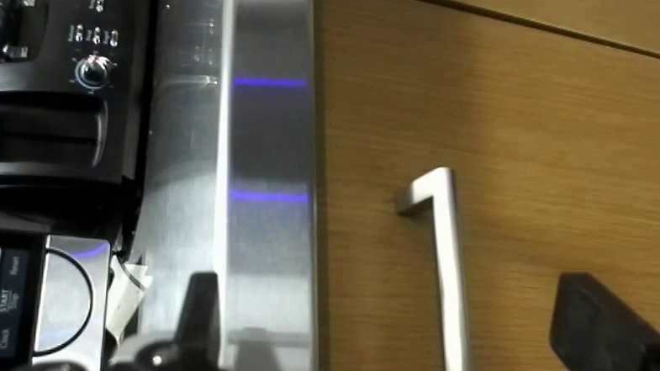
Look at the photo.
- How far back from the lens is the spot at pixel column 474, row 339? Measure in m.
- About 0.258 m.
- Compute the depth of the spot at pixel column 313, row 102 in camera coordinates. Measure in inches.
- About 9.6 in.
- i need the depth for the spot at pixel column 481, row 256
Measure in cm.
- About 27.5 cm.
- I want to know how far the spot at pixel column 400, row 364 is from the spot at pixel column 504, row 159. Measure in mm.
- About 114 mm.
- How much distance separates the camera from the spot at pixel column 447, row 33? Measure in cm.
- About 31.4 cm.
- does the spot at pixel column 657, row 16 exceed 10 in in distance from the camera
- Yes.
